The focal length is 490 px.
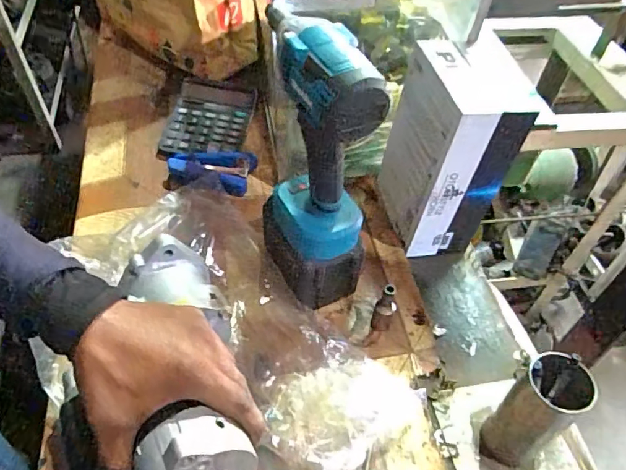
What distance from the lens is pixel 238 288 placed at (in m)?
0.581

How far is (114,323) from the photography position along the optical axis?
34.1 cm

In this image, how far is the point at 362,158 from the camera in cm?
72.3

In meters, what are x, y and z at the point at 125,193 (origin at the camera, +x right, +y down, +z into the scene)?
(-0.260, -0.058, 0.680)

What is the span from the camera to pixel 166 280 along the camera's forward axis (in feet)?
1.474

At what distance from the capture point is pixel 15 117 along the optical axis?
193.3 centimetres

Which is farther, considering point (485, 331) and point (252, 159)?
point (252, 159)

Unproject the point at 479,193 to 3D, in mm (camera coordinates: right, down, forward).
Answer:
(185, -46, 555)

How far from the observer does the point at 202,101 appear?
30.67 inches

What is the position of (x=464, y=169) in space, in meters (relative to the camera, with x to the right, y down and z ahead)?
(0.158, -0.069, 0.522)

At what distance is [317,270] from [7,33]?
1.799 m

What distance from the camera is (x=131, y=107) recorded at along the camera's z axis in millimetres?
811

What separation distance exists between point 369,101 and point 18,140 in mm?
2034

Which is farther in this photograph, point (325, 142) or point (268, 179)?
point (268, 179)

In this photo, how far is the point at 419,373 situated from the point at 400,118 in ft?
1.018

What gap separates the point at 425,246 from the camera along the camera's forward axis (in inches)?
24.00

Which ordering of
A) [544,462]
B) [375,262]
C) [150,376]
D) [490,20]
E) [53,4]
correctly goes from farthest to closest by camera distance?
[53,4] → [490,20] → [375,262] → [544,462] → [150,376]

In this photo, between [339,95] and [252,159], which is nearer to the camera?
[339,95]

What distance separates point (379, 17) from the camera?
2.122 feet

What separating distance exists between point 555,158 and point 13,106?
75.59 inches

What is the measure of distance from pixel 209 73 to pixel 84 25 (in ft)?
6.352

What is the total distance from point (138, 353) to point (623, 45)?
122.3cm

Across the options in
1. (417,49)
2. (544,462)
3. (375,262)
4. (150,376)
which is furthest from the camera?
(375,262)
